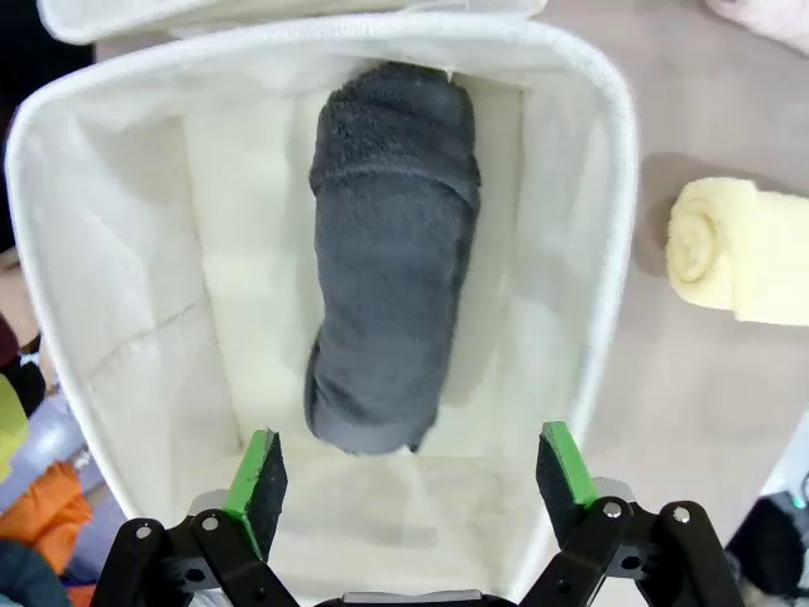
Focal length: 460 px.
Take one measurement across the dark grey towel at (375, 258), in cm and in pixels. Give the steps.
True size ≈ 7.1 cm
Edges: (316, 257), (468, 260)
Size in the image = √((468 − 316)² + (260 − 257)²) = 152 px
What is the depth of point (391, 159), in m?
0.179
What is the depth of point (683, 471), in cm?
33.9
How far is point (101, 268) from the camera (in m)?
0.183
